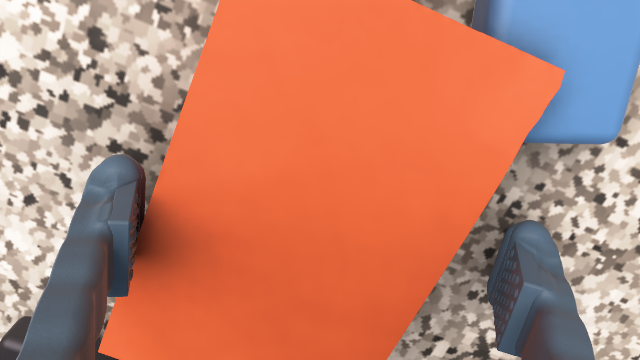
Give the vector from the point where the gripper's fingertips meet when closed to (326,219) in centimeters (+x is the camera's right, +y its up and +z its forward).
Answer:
(0.1, 0.4, -2.3)

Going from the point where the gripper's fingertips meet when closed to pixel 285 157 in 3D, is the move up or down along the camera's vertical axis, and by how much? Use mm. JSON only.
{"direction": "up", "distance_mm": 23}

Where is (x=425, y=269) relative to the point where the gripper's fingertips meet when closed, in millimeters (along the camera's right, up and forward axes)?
(33, -12, -17)

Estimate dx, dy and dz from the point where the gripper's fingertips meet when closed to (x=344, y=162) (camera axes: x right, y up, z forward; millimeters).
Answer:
(6, 22, -30)

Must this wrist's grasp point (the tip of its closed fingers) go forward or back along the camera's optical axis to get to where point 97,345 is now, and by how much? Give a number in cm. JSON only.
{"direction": "forward", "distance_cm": 2.7}

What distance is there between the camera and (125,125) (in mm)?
179

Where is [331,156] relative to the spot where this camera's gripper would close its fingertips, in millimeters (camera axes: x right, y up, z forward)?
(2, 24, -31)

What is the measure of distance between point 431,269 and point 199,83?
9.2 centimetres

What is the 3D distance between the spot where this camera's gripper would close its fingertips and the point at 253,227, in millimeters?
31

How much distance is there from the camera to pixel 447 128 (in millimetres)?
142

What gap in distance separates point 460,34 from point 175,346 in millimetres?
139

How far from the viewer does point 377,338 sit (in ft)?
0.560

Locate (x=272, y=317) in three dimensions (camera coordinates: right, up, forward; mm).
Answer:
(-16, -47, 168)

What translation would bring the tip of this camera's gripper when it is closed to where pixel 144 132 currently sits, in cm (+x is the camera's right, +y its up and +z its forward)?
(-6.6, 3.4, 0.4)

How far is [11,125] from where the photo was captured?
0.180 metres

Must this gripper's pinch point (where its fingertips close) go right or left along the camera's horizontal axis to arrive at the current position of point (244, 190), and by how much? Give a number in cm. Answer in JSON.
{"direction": "left", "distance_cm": 2.4}

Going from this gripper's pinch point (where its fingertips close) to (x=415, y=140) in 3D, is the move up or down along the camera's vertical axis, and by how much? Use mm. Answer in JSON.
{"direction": "up", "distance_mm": 28}

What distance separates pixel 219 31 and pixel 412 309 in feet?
0.352

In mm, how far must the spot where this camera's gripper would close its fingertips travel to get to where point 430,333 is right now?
78

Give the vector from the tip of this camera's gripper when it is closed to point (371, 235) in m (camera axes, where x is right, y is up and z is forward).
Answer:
(0.015, -0.001, -0.021)
